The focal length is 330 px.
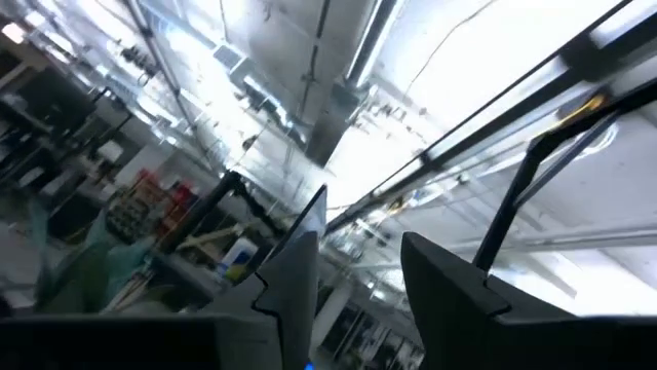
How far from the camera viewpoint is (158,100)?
4634mm

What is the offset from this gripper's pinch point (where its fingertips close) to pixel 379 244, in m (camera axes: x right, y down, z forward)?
(0.659, 0.762, 4.541)

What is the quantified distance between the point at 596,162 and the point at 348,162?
2.530m

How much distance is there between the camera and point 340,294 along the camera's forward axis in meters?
4.384

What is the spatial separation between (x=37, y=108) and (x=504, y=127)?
4335 mm

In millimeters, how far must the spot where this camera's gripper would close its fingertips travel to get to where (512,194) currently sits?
908

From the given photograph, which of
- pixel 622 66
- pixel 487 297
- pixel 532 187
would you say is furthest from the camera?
pixel 622 66

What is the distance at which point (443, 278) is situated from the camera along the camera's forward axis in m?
0.075

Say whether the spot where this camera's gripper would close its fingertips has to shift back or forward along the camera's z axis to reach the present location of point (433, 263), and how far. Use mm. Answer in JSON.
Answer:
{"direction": "back", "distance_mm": 28}

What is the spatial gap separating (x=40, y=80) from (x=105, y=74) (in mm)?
1128

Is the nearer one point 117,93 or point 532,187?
point 532,187

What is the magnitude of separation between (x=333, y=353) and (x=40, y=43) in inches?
209.95

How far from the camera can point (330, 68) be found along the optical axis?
306.6cm

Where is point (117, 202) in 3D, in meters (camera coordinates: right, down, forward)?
(-2.682, 0.187, 4.136)

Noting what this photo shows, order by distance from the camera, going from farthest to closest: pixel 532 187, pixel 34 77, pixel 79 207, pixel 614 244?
pixel 79 207 > pixel 34 77 > pixel 614 244 > pixel 532 187

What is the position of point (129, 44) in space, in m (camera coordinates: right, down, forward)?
(-2.651, -1.884, 4.329)

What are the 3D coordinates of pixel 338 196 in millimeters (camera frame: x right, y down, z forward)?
(97, 124, 4742)

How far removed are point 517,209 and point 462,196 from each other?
2.936 meters

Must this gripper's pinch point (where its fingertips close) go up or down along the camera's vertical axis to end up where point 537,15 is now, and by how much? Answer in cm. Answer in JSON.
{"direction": "up", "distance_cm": 96.1}

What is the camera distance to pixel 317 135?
3.964 metres

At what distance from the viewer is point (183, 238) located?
1328mm

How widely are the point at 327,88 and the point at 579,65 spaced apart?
2272 mm

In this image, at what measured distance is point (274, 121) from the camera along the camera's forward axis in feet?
13.984

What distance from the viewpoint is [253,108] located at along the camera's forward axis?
421.5cm

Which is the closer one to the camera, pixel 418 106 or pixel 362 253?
pixel 418 106

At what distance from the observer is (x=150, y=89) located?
4.580 m

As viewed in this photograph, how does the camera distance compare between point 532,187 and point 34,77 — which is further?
point 34,77
